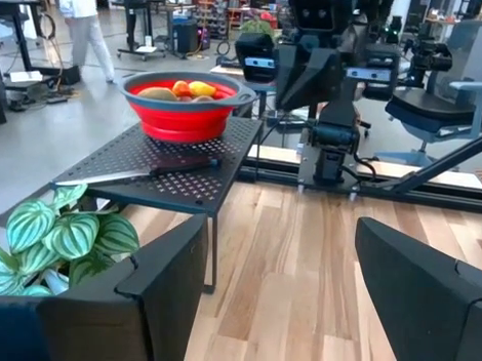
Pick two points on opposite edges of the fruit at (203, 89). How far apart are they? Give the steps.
Physical span ≈ 4.6 cm
Endpoints: (190, 89), (215, 89)
Span in the image = 215 - 190 = 25 px
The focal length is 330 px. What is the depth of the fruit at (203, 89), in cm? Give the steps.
Distance from the camera = focal length * physical span / span in the image = 330 * 4.6 / 25 = 60.7 cm
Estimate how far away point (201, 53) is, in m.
5.906
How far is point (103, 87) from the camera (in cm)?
461.9
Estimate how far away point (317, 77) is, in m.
0.340
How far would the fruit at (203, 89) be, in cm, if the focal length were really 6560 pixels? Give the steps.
Distance from the camera = focal length * physical span / span in the image = 6560 * 4.6 / 25 = 1207.0 cm
